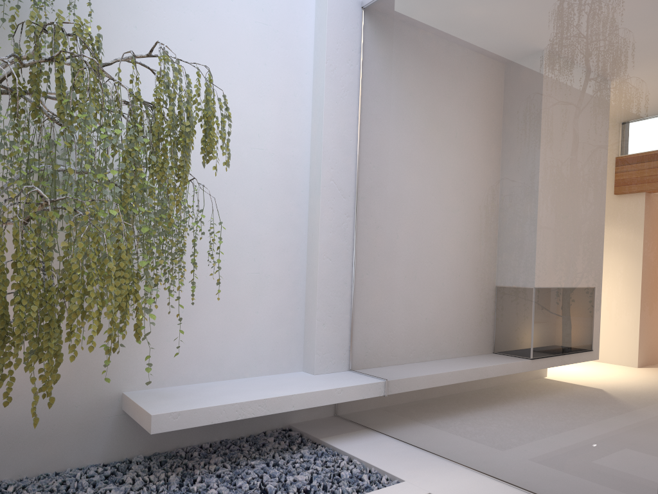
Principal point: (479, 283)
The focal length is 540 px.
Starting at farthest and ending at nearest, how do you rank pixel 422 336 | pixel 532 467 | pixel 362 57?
pixel 362 57, pixel 422 336, pixel 532 467

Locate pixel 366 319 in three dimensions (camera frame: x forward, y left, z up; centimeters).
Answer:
(402, 85, -27)

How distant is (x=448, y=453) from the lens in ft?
10.9

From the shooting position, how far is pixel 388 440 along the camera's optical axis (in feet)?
12.2

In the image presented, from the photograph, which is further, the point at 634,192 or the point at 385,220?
the point at 385,220

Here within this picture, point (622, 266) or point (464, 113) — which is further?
point (464, 113)

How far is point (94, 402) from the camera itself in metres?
3.21

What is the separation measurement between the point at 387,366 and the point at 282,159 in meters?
1.71

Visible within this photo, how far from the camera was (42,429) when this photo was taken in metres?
3.04

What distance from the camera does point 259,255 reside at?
3.85 metres

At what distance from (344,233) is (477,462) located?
2008mm

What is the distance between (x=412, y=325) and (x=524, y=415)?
1091 millimetres

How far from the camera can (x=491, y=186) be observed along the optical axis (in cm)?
310

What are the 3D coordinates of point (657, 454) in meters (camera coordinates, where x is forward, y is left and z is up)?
(2.34, -0.78, -0.74)

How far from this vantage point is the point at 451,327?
3.33 metres

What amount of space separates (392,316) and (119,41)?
7.73 ft

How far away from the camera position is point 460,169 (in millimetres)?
3296

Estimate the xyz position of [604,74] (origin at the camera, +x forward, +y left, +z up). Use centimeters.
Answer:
(257, -57, 99)

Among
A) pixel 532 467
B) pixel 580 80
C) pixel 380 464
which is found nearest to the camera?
pixel 580 80

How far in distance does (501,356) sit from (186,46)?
285cm

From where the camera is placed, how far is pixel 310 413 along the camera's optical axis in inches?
164

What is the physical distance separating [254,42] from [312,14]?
54cm

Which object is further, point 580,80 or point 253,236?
point 253,236
